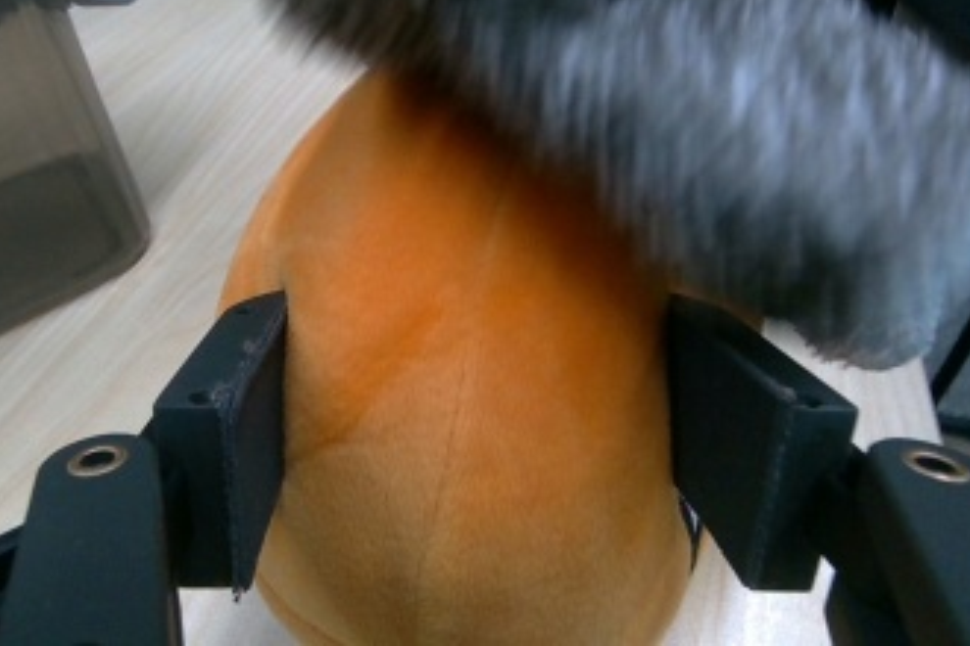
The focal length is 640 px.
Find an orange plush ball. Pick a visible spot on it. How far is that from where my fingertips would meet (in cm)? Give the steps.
Where the fingertips would meet: pixel (468, 336), depth ≈ 11.4 cm
Orange plush ball: pixel (468, 383), depth ≈ 7.9 cm
Ahead = object depth - fingertip depth = 7.9 - 11.4 = -3.5 cm
Right of the fingertips ≈ -0.3 cm
Down from the fingertips ≈ 0.4 cm
Distance = sqrt(ahead^2 + right^2 + down^2) = sqrt((-3.5)^2 + (-0.3)^2 + 0.4^2) = 3.5 cm
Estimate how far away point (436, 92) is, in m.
0.086
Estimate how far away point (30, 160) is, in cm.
22.2
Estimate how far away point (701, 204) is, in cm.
8.0
